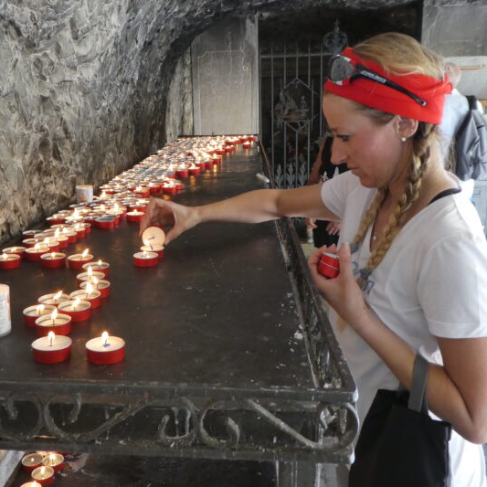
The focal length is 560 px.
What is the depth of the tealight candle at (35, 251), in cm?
210.8
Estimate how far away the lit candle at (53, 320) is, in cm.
143.7
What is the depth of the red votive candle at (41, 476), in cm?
239.1
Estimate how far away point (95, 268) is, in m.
1.911
